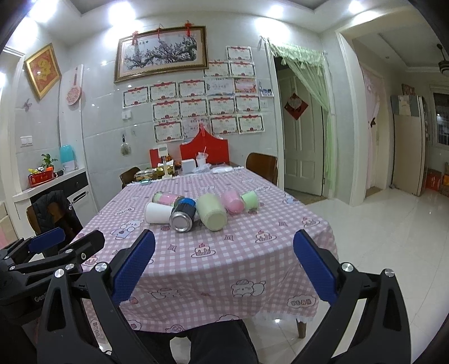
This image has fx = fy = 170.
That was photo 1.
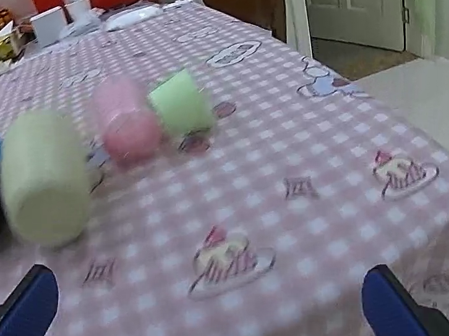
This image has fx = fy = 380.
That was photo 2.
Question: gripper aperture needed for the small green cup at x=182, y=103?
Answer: 4.8 cm

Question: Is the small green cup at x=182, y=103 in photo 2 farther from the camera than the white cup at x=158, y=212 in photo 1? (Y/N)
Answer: N

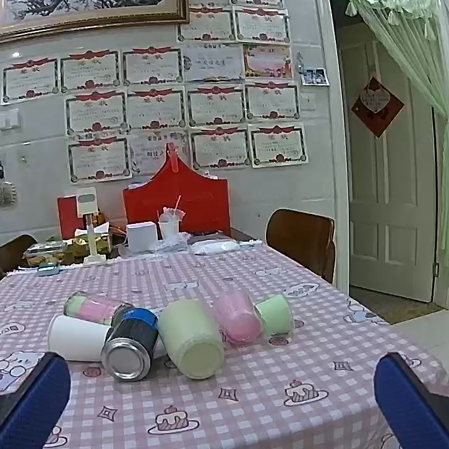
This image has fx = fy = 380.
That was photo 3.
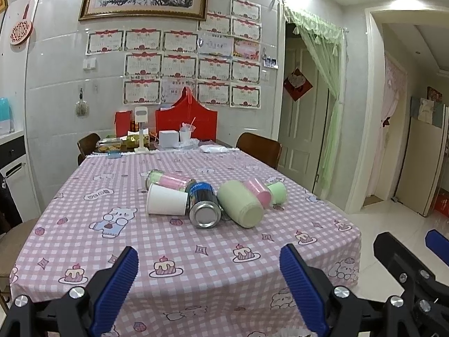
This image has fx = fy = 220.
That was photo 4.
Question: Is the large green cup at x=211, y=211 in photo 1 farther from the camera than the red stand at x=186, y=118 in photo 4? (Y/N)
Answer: N

